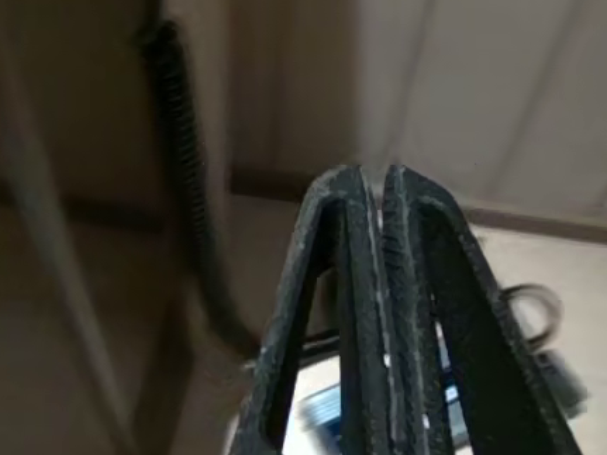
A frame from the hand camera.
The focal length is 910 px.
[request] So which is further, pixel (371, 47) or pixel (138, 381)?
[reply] pixel (138, 381)
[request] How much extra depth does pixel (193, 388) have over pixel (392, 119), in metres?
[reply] 0.150
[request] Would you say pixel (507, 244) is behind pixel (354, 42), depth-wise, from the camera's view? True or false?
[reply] true
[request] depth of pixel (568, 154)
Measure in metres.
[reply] 0.986
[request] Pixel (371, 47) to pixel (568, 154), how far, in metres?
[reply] 0.264
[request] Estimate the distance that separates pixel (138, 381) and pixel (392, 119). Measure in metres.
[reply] 0.449
